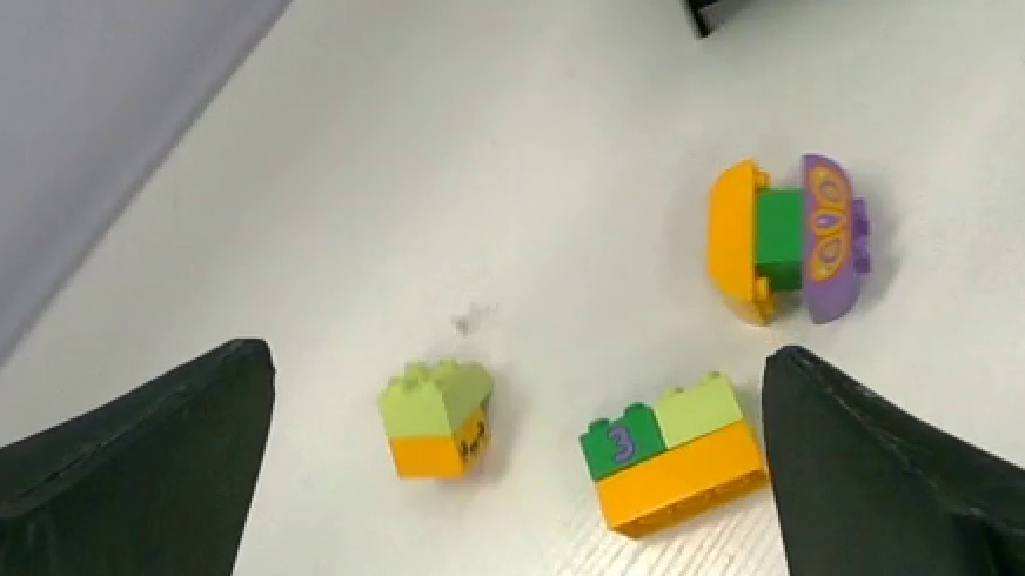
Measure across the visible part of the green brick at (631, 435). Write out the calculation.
Real size: about 3.0 cm
Edge pixels: (587, 455), (658, 424)
Apparent size = sqrt((658 - 587)^2 + (455 - 424)^2) = 77 px
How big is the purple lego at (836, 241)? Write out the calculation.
Real size: about 6.2 cm
Edge pixels: (834, 162), (838, 317)
Apparent size = sqrt((838 - 834)^2 + (317 - 162)^2) = 155 px
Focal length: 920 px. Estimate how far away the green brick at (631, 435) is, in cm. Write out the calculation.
Distance = focal length * real size / apparent size = 920 * 3.0 / 77 = 35.8 cm
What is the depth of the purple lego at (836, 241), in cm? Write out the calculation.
Distance = focal length * real size / apparent size = 920 * 6.2 / 155 = 36.8 cm
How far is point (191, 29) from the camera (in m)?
0.594
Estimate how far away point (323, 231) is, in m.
0.502
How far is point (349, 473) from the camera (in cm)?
43.6
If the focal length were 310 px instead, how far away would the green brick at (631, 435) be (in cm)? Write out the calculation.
Distance = focal length * real size / apparent size = 310 * 3.0 / 77 = 12.1 cm
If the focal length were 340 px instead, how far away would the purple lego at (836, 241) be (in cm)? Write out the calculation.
Distance = focal length * real size / apparent size = 340 * 6.2 / 155 = 13.6 cm
